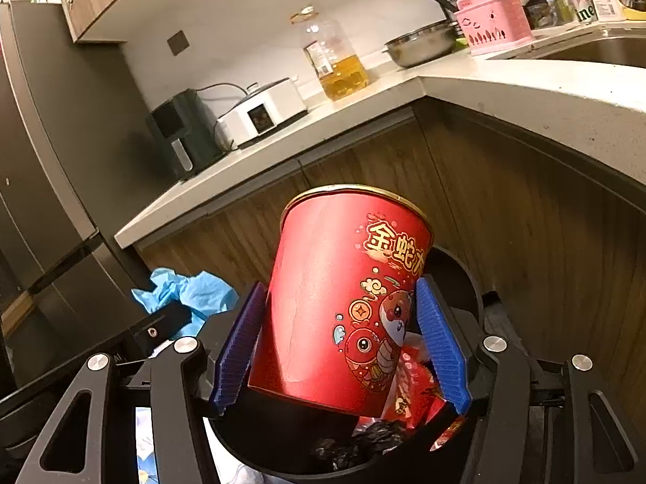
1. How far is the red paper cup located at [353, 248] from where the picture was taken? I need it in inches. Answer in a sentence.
In this image, the depth of the red paper cup located at [353, 248] is roughly 4.3 inches.
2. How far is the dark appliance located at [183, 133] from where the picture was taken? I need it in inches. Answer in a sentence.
In this image, the depth of the dark appliance located at [183, 133] is roughly 39.8 inches.
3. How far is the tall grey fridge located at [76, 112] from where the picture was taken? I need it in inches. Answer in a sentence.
In this image, the depth of the tall grey fridge located at [76, 112] is roughly 29.7 inches.
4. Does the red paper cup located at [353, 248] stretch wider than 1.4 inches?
Yes
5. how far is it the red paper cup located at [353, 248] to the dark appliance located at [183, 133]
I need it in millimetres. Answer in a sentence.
Going straight from the red paper cup located at [353, 248] to the dark appliance located at [183, 133] covers 1097 millimetres.
